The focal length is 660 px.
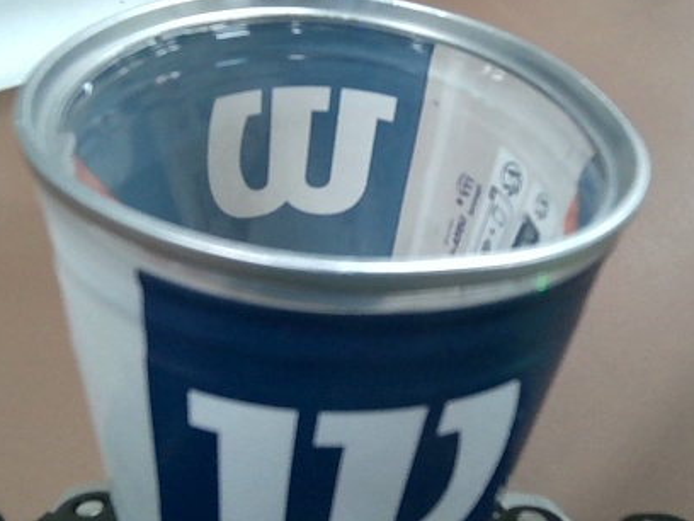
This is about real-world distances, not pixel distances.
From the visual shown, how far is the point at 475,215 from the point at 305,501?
0.067 m

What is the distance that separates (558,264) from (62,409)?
311 millimetres

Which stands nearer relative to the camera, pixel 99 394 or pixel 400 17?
pixel 99 394

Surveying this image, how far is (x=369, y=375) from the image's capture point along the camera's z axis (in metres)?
0.066

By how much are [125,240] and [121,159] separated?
1.89 inches

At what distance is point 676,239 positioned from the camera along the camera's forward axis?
1.704 ft

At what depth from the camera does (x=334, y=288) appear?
0.201 feet

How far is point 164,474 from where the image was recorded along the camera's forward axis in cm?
7.7

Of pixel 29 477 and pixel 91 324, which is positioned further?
pixel 29 477

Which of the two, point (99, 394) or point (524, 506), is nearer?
point (99, 394)

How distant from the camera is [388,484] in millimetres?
75

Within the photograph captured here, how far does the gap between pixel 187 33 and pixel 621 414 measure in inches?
14.51

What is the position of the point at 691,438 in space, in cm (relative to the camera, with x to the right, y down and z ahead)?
(20.8, 10.7, 39.9)

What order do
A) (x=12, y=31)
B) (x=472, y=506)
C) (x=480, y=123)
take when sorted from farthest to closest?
(x=12, y=31) > (x=480, y=123) > (x=472, y=506)

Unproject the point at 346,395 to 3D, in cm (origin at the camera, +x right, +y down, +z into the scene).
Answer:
(0.0, 1.4, 6.7)

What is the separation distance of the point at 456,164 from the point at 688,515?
1.094 ft

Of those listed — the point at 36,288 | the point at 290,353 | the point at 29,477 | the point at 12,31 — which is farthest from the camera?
the point at 12,31

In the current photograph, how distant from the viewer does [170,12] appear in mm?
112

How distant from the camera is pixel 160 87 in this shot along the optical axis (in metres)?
0.111

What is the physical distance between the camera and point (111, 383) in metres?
0.075

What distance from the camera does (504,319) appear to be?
0.069m

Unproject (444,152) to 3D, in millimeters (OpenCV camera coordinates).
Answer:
(18, -20, 124)
